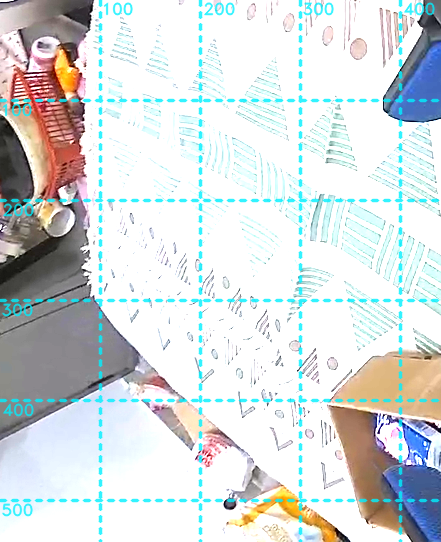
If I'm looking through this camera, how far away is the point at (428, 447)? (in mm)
397 mm
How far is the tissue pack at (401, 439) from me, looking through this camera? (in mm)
422 mm
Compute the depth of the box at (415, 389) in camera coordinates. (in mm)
389 mm
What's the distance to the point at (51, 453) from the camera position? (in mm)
1637 mm
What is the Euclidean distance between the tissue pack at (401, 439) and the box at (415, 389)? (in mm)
61 mm
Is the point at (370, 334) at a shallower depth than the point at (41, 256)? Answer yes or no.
yes
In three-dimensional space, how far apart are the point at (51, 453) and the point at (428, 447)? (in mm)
1508 mm
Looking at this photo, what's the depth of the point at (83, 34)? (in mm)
737 mm
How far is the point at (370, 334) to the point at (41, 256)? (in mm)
676 mm
